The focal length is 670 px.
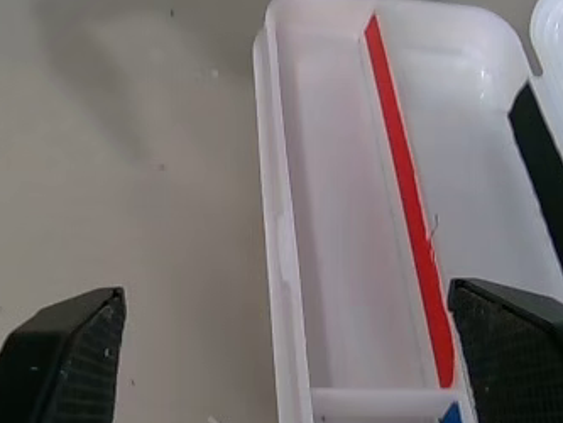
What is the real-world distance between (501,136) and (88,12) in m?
0.142

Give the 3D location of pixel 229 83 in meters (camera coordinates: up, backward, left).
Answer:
(0.040, -0.213, 0.017)

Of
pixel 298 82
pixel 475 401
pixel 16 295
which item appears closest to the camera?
pixel 475 401

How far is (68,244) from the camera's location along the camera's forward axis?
17.0 centimetres

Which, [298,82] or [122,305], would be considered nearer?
[122,305]

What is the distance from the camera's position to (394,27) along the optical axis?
23.7 cm

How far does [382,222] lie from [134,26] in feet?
0.332

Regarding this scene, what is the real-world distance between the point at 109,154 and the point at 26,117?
0.086ft

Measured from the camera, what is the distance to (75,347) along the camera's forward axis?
0.245 ft

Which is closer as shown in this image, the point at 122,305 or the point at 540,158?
the point at 122,305

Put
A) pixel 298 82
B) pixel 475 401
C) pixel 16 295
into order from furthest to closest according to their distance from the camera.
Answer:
pixel 298 82 → pixel 16 295 → pixel 475 401

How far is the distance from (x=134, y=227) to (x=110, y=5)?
0.273 ft

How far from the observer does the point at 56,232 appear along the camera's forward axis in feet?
0.562

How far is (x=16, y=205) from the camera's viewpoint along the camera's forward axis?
6.79 inches

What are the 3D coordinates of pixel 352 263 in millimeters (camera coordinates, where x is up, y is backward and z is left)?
(-15, -190, -20)

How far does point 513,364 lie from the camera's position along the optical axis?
0.085m

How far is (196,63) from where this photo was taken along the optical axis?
214mm

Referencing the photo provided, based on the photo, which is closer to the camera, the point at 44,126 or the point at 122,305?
the point at 122,305

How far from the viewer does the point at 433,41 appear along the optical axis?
24.3 cm

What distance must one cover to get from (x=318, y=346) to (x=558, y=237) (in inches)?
3.40

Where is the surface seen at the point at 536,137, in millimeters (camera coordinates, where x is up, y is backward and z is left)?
(23, -217, -80)

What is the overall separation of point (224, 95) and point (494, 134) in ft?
0.303

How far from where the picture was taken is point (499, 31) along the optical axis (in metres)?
0.239
